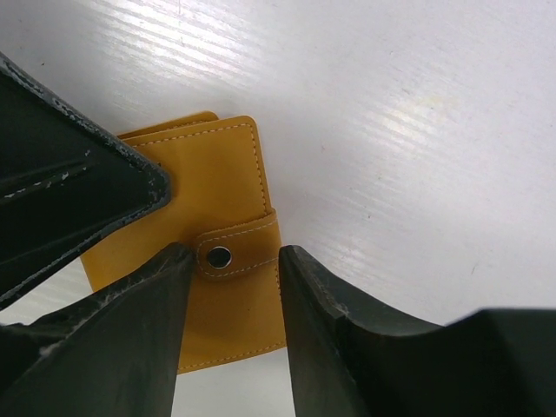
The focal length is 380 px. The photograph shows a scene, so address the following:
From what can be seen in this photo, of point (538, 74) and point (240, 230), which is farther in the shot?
point (538, 74)

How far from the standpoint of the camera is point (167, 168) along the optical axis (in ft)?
0.458

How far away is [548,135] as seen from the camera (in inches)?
7.51

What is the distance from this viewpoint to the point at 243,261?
0.155 metres

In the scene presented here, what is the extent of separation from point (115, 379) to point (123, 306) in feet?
0.060

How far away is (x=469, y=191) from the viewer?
19.1 centimetres

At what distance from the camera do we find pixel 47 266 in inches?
3.77

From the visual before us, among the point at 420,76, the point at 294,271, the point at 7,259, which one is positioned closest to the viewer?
the point at 7,259

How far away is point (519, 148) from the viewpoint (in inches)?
7.46

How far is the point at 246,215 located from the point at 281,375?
9.9 cm

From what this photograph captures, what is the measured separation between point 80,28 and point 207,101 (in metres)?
0.055

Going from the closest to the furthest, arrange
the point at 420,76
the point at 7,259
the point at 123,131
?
the point at 7,259, the point at 123,131, the point at 420,76

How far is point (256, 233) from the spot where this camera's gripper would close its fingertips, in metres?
0.012

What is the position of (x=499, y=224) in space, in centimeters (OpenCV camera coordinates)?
(11.1, 0.8, 20.0)

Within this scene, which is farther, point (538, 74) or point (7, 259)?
point (538, 74)

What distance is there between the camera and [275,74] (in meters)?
0.155

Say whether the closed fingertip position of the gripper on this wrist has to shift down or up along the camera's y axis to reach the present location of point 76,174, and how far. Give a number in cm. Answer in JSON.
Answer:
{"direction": "up", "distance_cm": 2.7}

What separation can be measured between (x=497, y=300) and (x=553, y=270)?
0.112 feet

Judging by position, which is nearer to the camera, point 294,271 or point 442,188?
point 294,271

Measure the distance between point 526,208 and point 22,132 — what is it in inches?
8.70

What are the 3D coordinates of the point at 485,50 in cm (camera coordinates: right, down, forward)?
(9.0, -6.9, 17.2)

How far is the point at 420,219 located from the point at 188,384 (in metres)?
0.143

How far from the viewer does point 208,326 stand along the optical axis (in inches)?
6.32

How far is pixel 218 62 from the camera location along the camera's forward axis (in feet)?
0.487

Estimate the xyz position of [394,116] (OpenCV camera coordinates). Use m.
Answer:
(0.051, -0.041, 0.171)

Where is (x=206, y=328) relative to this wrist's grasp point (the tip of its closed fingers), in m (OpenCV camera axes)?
(-0.014, 0.035, 0.012)

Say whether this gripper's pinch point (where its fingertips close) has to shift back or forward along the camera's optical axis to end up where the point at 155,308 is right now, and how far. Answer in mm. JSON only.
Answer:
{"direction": "back", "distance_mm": 54}
